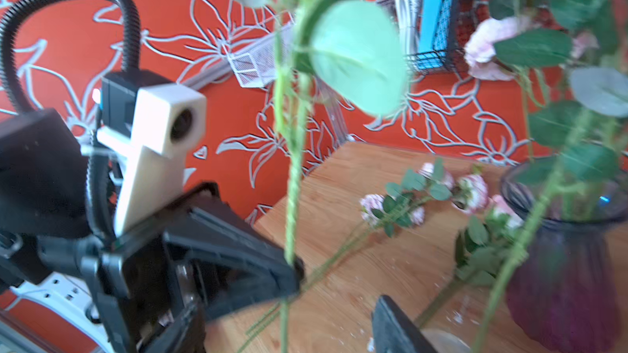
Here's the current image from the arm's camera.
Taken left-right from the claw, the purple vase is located 31.0 centimeters right.
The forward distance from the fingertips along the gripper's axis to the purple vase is 13.0 centimeters.
